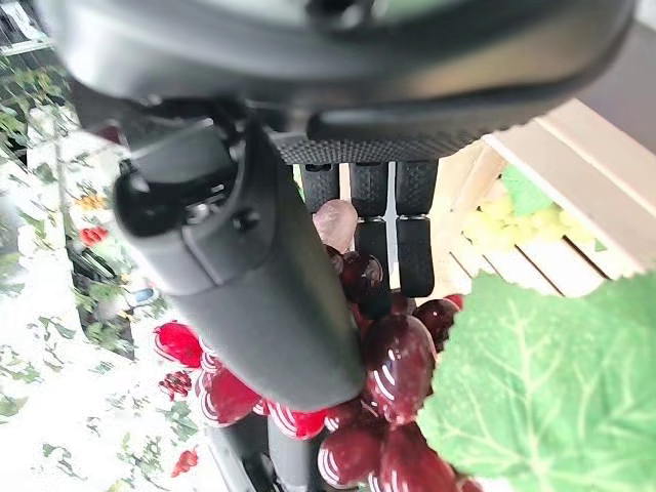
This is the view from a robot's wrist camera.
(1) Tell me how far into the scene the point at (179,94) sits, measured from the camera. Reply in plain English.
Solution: Judging by eye, the point at (179,94) is 1.9 in from the camera.
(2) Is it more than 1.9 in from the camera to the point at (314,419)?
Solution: Yes
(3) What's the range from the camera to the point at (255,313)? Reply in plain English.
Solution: The point at (255,313) has a depth from the camera of 2.5 in.
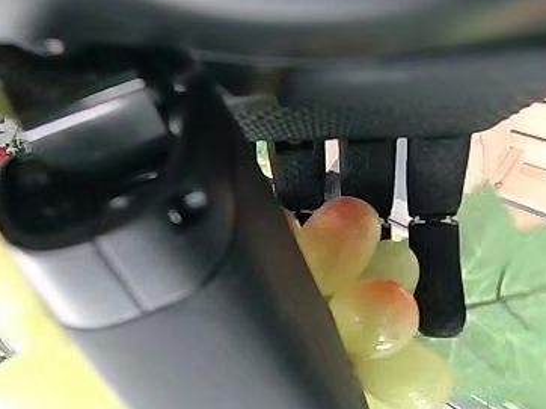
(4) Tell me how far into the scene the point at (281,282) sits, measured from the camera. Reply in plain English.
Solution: Judging by eye, the point at (281,282) is 2.3 in from the camera.
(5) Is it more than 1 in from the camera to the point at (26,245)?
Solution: Yes
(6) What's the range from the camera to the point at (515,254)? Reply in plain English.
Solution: The point at (515,254) has a depth from the camera of 6.6 in.
